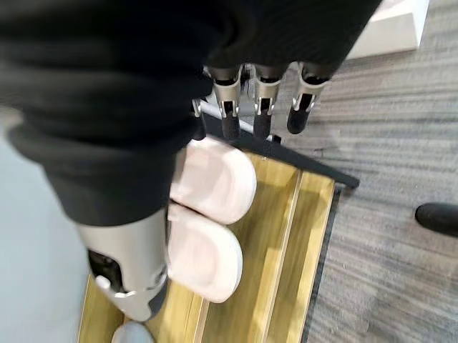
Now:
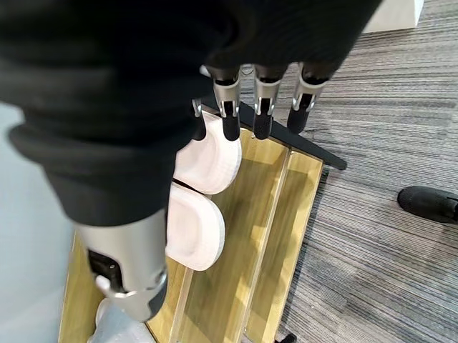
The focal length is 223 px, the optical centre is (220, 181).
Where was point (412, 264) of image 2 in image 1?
[436, 284]
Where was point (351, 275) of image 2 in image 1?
[372, 296]
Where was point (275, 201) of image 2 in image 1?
[290, 222]
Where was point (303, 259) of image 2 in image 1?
[320, 281]
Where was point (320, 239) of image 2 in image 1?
[337, 258]
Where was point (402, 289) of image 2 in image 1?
[427, 310]
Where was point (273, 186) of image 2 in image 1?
[286, 208]
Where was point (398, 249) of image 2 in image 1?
[420, 268]
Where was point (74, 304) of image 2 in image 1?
[91, 332]
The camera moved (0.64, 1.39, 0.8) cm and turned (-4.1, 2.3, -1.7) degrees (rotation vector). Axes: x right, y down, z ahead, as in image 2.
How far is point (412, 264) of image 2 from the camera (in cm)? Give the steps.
Same point in image 1: (436, 284)
Lens distortion: small
Without the rotation = (436, 284) rotated by (4.1, -2.3, 1.7) degrees = (411, 268)
Shift in y = 268 − 264 = 4 px, too small to triangulate
Depth by eye ≈ 48.7 cm
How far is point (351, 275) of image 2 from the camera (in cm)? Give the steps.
Same point in image 1: (372, 296)
Lens distortion: small
Without the rotation = (372, 296) rotated by (4.1, -2.3, 1.7) degrees = (351, 278)
Shift in y = 278 − 275 = 3 px, too small to triangulate
Depth by eye ≈ 56.0 cm
